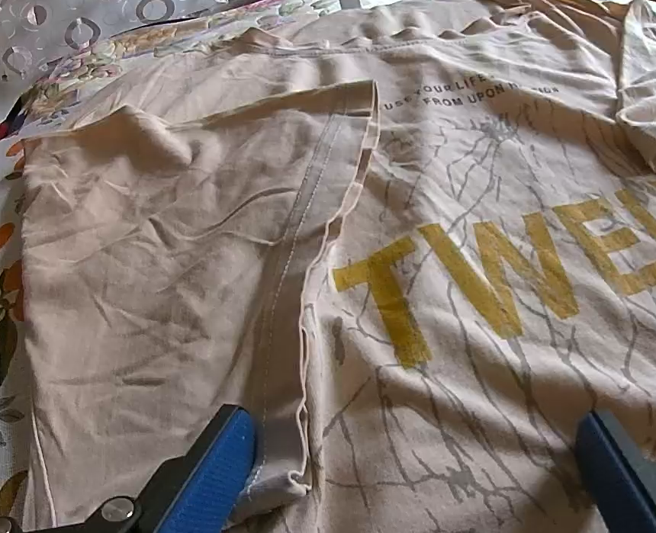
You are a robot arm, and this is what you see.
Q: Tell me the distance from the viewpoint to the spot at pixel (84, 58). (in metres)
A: 1.053 m
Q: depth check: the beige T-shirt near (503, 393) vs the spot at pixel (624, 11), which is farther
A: The spot at pixel (624, 11)
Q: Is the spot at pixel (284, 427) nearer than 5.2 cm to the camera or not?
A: No
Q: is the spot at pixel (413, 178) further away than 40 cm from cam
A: No
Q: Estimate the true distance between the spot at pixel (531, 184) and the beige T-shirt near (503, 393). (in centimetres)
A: 9.2 cm
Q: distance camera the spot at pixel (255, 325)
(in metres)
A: 0.140 m
